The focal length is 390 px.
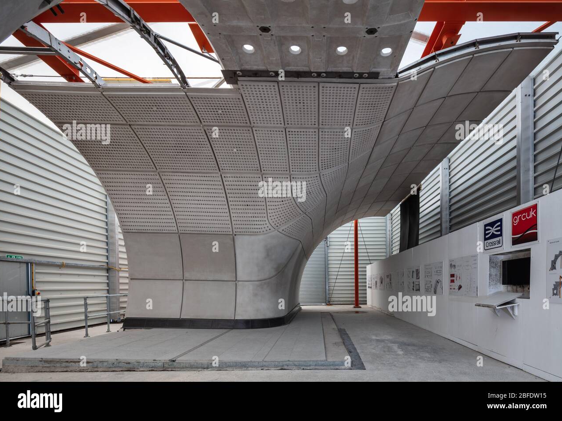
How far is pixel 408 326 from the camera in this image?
12.1 m

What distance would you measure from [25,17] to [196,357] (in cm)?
524

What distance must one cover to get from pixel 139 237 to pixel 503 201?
365 inches

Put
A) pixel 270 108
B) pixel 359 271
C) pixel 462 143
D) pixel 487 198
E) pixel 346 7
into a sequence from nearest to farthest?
pixel 346 7 < pixel 270 108 < pixel 487 198 < pixel 462 143 < pixel 359 271

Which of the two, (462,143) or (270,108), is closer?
(270,108)

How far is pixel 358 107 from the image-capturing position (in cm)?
776

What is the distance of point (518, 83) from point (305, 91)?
4.33 m

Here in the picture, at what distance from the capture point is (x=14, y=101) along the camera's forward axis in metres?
11.3

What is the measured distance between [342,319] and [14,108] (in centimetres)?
1261

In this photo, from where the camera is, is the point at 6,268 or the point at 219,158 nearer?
the point at 219,158

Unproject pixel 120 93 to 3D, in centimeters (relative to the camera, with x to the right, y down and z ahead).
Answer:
(-320, -234, 773)

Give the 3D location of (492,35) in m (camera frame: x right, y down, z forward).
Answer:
(5.65, -4.70, 10.35)

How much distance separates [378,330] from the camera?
10.8 m

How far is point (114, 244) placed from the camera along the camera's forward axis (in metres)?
16.9

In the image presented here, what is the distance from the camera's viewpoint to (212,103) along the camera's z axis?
790 centimetres

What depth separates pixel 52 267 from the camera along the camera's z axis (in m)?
12.9

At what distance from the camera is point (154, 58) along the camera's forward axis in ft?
40.4

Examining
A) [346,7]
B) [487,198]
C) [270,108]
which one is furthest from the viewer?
[487,198]

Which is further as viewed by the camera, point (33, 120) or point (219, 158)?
point (33, 120)

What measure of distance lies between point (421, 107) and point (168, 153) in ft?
19.1

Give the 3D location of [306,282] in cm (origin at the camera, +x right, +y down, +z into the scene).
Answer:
(172, 484, 2601)

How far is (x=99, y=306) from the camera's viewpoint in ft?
52.8

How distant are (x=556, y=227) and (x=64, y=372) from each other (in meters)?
7.41
